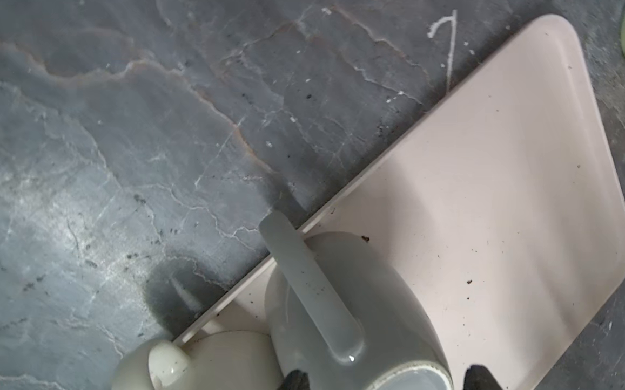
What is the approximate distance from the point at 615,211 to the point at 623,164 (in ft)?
0.14

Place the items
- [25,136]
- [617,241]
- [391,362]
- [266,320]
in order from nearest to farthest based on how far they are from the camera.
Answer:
[391,362] → [25,136] → [266,320] → [617,241]

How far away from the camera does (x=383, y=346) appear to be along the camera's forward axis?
0.472 feet

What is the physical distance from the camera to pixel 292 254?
0.17 metres

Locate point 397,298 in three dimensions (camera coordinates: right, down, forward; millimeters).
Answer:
(41, 46, 169)

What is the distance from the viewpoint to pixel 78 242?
20.3 cm

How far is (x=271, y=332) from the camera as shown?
0.22 m

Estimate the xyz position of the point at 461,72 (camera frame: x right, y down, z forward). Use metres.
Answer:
(0.102, -0.079, 0.231)

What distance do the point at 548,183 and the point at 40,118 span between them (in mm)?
324

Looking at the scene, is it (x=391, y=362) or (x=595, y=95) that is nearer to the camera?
(x=391, y=362)

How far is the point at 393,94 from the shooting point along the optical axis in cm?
22.3

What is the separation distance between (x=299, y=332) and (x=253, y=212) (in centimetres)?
7.2

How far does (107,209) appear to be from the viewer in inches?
7.97

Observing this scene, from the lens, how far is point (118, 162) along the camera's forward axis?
198 mm

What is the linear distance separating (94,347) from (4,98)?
118 millimetres

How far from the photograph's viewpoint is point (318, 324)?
15.3cm

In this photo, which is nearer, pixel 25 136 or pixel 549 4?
pixel 25 136
